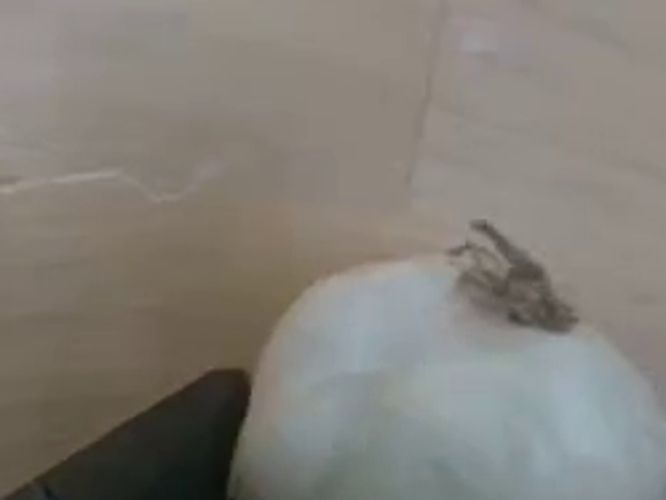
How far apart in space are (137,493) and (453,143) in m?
0.065

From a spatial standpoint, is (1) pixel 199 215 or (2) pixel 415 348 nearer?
(2) pixel 415 348

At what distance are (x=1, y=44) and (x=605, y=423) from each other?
3.21 inches

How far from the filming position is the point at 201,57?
111mm

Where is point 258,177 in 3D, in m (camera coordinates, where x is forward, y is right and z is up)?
(0.113, -0.009, 0.009)

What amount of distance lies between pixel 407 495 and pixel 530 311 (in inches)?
0.93

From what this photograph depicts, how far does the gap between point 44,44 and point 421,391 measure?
0.063m

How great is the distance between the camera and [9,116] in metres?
0.107

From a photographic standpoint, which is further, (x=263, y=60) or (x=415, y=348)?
(x=263, y=60)

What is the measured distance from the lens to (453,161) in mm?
118

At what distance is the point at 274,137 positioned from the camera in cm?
11.3

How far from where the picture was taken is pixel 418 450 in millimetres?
82

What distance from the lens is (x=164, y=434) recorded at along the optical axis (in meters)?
0.086

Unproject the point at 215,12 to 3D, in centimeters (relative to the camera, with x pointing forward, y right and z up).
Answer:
(11.1, -1.5, 3.0)

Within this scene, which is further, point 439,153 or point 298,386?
point 439,153

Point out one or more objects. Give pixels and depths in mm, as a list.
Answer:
- white garlic bulb [466, 477]: 80 mm

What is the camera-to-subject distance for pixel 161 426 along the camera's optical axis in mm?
89

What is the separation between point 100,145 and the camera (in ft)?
0.357
